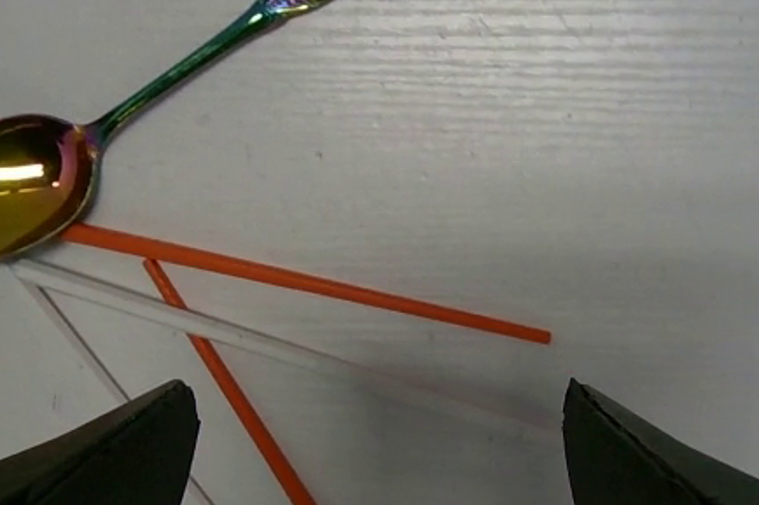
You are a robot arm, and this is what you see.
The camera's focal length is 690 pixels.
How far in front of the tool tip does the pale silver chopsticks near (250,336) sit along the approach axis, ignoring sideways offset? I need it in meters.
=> Around 0.066 m forward.
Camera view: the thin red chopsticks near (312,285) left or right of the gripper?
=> Hmm, left.
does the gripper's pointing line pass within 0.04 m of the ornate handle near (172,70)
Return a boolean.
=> False
